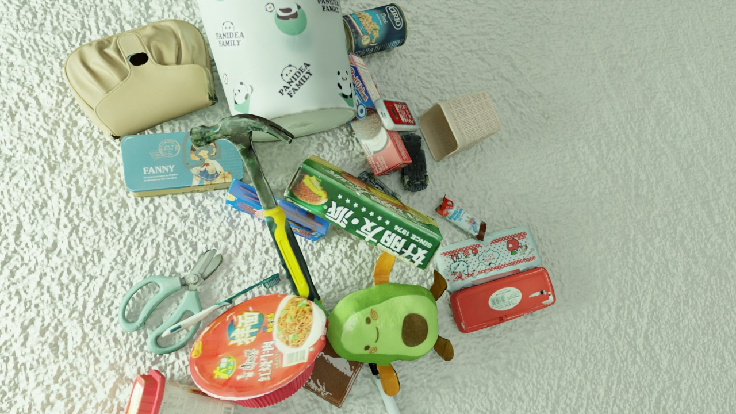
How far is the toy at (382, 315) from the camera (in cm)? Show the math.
Edges: (437, 271), (357, 362)
Physical size ≈ 18.8 cm
Size in the image = sqrt((437 - 357)^2 + (362 - 271)^2) = 121 px
Focal length ≈ 530 px
Depth = focal length * physical size / size in the image = 530 * 18.8 / 121 = 82.3 cm
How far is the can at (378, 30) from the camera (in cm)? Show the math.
Edges: (346, 37), (406, 23)
Physical size ≈ 10.9 cm
Size in the image = sqrt((406 - 346)^2 + (37 - 23)^2) = 62 px
Depth = focal length * physical size / size in the image = 530 * 10.9 / 62 = 93.2 cm
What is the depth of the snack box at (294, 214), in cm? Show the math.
Edges: (228, 190), (327, 232)
Physical size ≈ 16.5 cm
Size in the image = sqrt((327 - 228)^2 + (232 - 190)^2) = 108 px
Depth = focal length * physical size / size in the image = 530 * 16.5 / 108 = 81.0 cm
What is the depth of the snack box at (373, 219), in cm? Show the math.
Edges: (293, 174), (436, 251)
Physical size ≈ 25.2 cm
Size in the image = sqrt((436 - 293)^2 + (251 - 174)^2) = 162 px
Depth = focal length * physical size / size in the image = 530 * 25.2 / 162 = 82.4 cm
